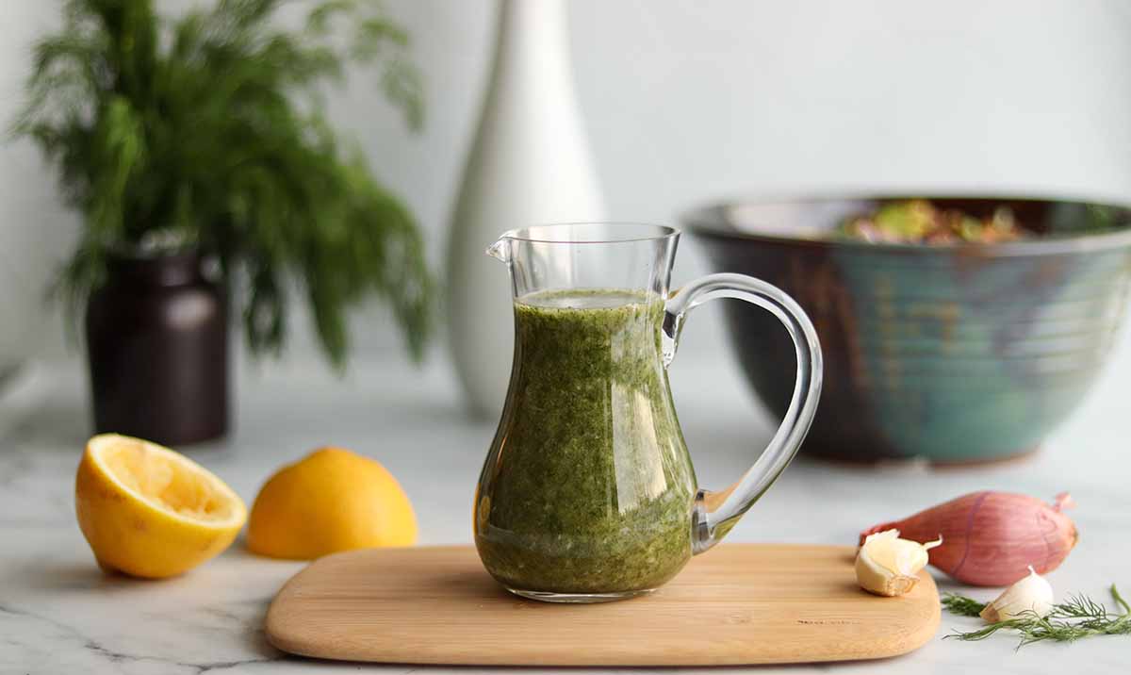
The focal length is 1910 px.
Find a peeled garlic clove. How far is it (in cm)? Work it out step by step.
Position in the image: (890, 563)
Edge pixels: (856, 576), (941, 543)
Size in pixels = sqrt((941 - 856)^2 + (576 - 543)^2) = 91 px
Actual size ≈ 3.3 cm
Depth = focal length * actual size / size in pixels = 1910 * 3.3 / 91 = 69.3 cm
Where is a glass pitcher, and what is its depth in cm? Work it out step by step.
Position in the image: (610, 418)
Edge pixels: (586, 600), (637, 227)
Size in pixels = sqrt((637 - 586)^2 + (600 - 227)^2) = 376 px
Actual size ≈ 13.4 cm
Depth = focal length * actual size / size in pixels = 1910 * 13.4 / 376 = 68.1 cm
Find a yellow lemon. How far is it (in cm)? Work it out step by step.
Position in the image: (329, 508)
Edge pixels: (251, 516), (407, 500)
Size in pixels = sqrt((407 - 251)^2 + (516 - 500)^2) = 157 px
Actual size ≈ 6.4 cm
Depth = focal length * actual size / size in pixels = 1910 * 6.4 / 157 = 77.9 cm
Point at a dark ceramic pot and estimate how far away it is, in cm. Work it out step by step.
Position in the image: (158, 350)
Edge pixels: (149, 256), (168, 444)
Size in pixels = sqrt((168 - 149)^2 + (444 - 256)^2) = 189 px
Actual size ≈ 9.1 cm
Depth = focal length * actual size / size in pixels = 1910 * 9.1 / 189 = 92.0 cm
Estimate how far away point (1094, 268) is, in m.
0.843
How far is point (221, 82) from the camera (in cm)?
93.6
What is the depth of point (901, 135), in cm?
112.4
